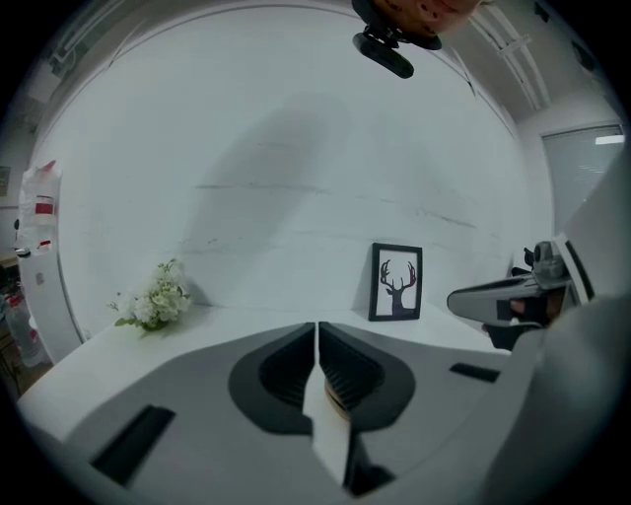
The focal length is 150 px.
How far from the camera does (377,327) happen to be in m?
0.319

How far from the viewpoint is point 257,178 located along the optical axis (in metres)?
0.307

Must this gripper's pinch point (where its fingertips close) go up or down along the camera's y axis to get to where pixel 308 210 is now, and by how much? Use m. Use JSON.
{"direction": "up", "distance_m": 0.151}

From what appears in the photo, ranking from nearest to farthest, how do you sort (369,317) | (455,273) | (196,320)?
(196,320) → (369,317) → (455,273)

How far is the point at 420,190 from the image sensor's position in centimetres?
38.3

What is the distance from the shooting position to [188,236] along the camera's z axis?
29.5 cm

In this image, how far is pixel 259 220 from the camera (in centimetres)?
32.3

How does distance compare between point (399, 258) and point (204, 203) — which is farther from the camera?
point (399, 258)

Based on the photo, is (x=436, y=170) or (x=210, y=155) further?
(x=436, y=170)

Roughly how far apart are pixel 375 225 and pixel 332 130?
0.272 meters

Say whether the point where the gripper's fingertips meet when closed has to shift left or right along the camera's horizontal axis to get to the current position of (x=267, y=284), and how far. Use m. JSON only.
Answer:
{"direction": "left", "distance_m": 0.128}

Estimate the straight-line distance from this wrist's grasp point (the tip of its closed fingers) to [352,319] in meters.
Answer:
0.282

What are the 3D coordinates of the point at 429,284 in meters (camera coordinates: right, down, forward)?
(0.387, 0.112, 0.437)

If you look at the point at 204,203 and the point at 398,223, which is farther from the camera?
the point at 398,223

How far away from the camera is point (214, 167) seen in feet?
0.932

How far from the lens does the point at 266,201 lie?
31.9 centimetres

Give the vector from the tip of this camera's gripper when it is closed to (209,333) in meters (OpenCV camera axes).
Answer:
(-0.219, 0.107, 0.122)

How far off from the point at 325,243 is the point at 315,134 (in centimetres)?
27.5

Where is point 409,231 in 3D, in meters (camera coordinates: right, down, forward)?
(0.272, -0.062, 0.394)

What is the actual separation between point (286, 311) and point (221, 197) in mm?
319

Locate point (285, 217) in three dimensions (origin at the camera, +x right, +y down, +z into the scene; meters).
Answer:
(-0.073, -0.080, 0.332)

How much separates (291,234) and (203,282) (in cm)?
25.4

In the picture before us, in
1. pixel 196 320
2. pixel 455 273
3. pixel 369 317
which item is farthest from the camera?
pixel 455 273

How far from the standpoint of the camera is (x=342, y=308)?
392mm

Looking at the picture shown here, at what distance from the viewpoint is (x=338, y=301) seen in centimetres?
38.7

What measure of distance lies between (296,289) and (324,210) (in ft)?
0.673

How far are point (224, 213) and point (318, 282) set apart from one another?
0.282 m
